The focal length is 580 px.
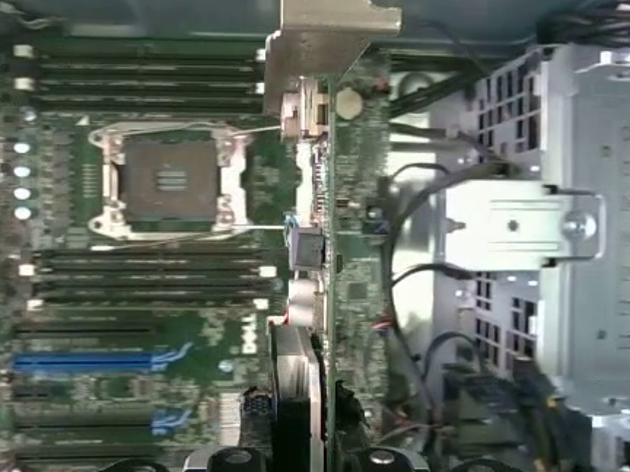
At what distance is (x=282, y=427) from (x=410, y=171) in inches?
11.37

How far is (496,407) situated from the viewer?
310 mm

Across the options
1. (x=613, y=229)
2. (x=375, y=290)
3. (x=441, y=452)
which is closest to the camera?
(x=613, y=229)

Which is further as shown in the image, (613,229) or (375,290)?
(375,290)

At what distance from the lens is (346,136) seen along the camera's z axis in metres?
0.38

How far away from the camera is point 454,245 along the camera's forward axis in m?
0.31

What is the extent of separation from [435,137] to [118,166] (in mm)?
214

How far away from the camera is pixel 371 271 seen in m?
0.39

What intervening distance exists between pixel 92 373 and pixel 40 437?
0.05 m

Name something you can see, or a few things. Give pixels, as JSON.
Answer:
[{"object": "gpu", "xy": [314, 249]}]

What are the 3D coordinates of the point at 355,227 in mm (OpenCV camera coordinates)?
(26, -5, 383)

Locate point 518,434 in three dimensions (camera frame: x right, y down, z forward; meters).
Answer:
(0.110, 0.108, 0.317)

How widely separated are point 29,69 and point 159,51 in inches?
3.14

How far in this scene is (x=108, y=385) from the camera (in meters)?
0.36

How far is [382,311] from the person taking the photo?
38.7 centimetres

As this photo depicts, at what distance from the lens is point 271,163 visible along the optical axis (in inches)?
14.74

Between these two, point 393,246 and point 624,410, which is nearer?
point 624,410

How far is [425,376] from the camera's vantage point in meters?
0.38
